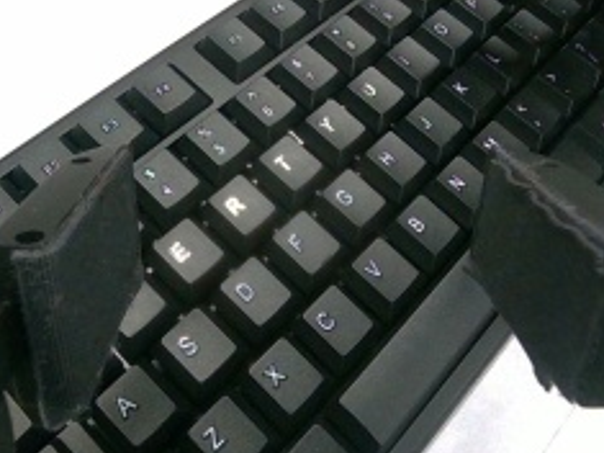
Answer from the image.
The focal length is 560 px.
- depth to point [494, 243] (centimeters): 10.6
- depth to point [155, 227] (centimeters): 14.4
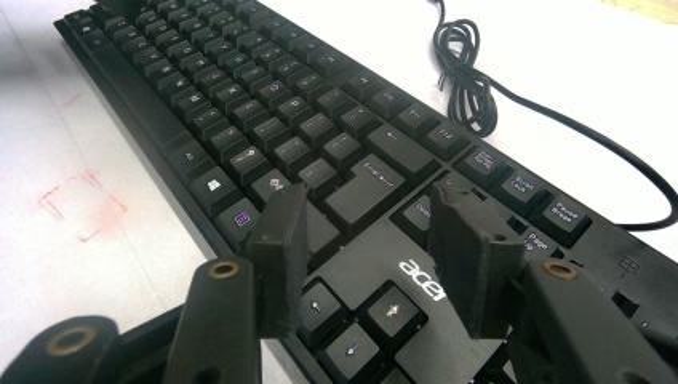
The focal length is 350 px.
- depth to point [218, 184] (centimeters): 15.5
- depth to point [27, 92] (centimeters): 23.0
